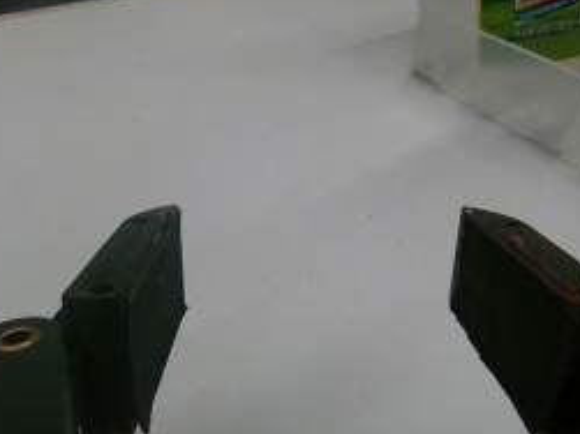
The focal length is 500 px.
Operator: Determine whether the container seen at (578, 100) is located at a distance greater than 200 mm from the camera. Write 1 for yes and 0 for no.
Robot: 1
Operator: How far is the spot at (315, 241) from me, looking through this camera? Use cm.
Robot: Estimated at 24 cm.
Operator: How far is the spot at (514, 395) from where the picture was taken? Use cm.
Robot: Somewhere near 9 cm.
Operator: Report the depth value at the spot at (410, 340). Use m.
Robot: Somewhere near 0.21 m.
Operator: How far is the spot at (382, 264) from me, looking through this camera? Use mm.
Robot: About 237 mm.
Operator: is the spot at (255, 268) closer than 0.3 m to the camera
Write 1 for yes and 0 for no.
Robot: 1
